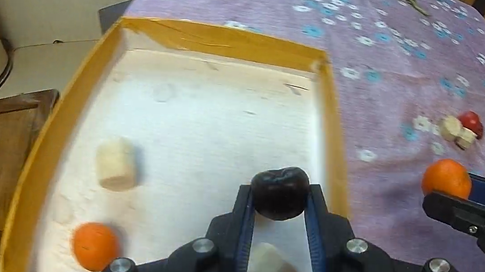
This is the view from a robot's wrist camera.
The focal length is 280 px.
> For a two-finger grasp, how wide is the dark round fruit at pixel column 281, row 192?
2.4 centimetres
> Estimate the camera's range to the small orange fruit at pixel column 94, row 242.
13.3 centimetres
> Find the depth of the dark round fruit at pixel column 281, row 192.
11.3 centimetres
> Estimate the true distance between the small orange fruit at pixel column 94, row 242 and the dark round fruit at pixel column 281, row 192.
12.8 centimetres
